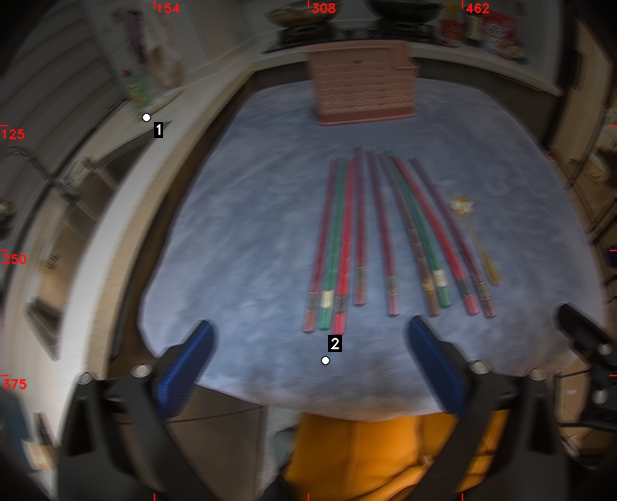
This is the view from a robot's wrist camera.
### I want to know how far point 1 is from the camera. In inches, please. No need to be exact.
Approximately 23 inches.

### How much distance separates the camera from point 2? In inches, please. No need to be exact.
Approximately 8 inches.

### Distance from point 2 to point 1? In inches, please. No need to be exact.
Approximately 35 inches.

